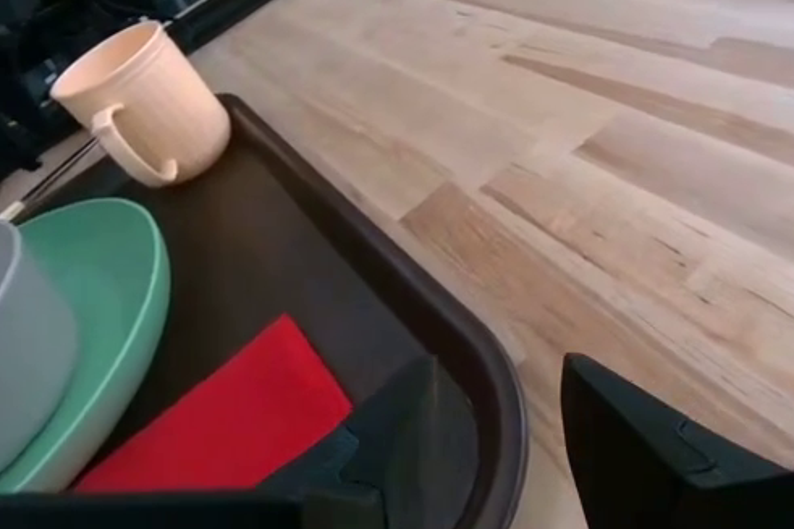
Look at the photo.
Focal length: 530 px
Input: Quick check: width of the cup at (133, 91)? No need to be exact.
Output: Around 116 millimetres.
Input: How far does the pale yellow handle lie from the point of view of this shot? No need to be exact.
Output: Around 357 millimetres.
